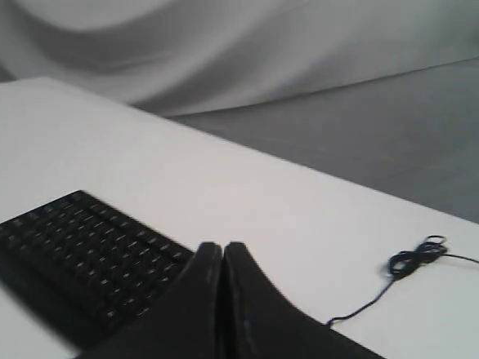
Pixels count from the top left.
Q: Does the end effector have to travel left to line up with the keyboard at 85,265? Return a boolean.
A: True
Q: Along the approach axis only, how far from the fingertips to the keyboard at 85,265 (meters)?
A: 0.251
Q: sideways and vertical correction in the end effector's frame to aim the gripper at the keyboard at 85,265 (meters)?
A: left 0.130 / down 0.148
